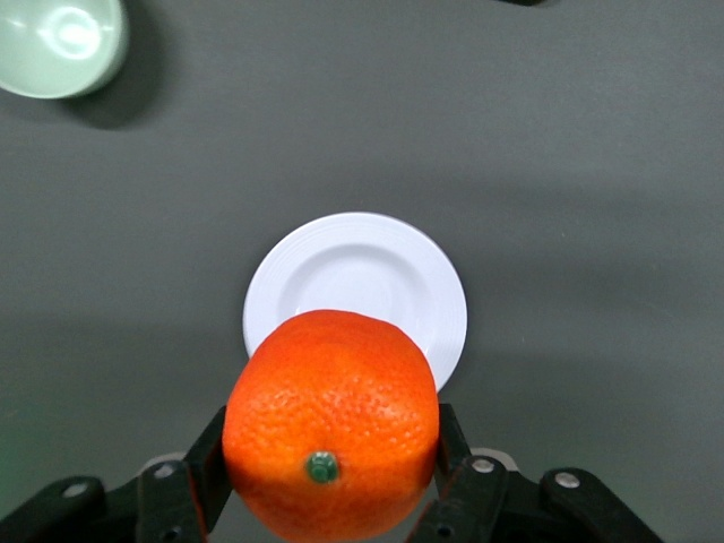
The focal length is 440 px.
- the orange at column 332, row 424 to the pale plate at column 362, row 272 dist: 33.3 centimetres.
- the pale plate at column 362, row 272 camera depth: 44.7 centimetres.
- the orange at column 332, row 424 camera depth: 11.7 centimetres.
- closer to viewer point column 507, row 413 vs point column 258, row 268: Point column 258, row 268.
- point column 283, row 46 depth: 41.6 centimetres.
